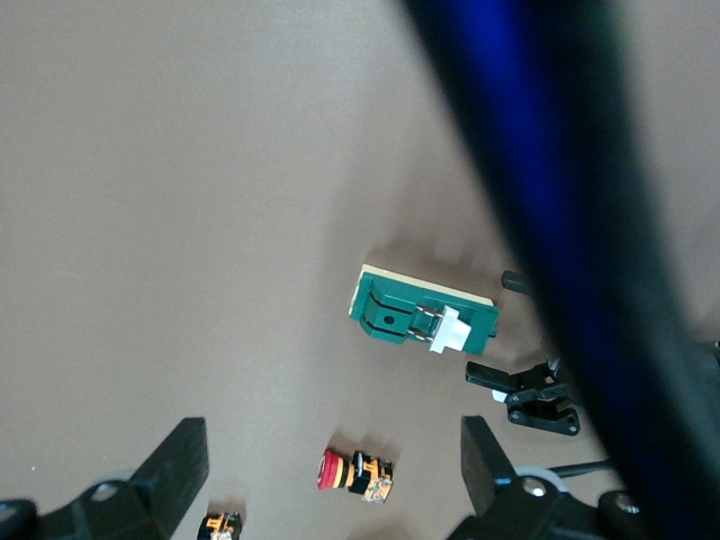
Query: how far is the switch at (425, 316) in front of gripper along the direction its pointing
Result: Approximately 19.2 cm.
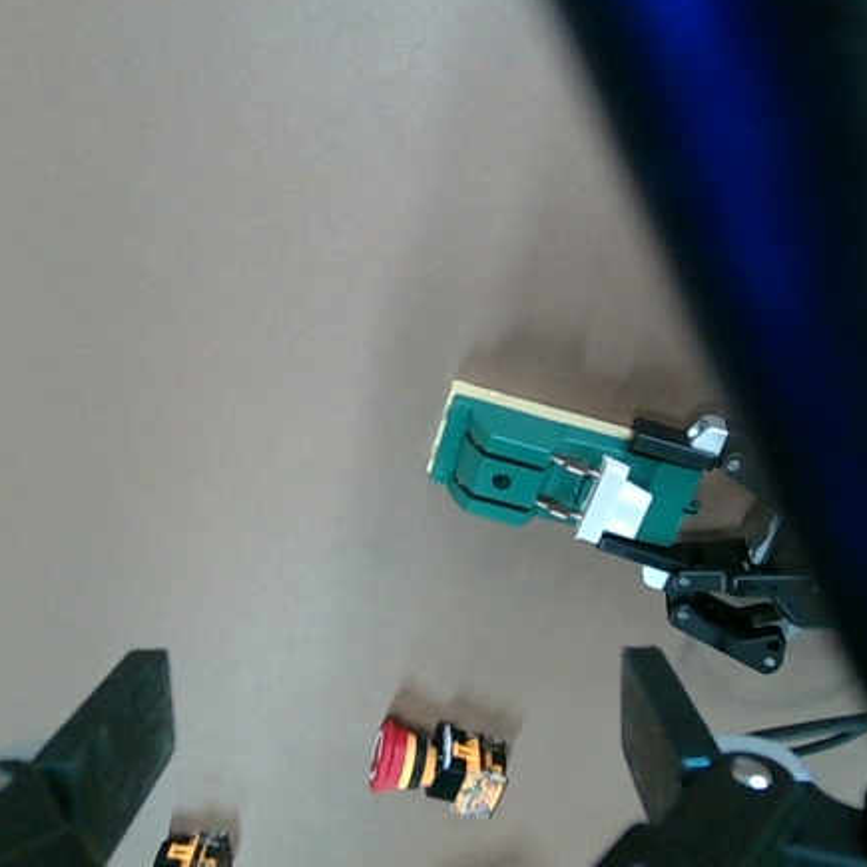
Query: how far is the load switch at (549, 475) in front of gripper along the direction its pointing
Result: Approximately 17.9 cm.
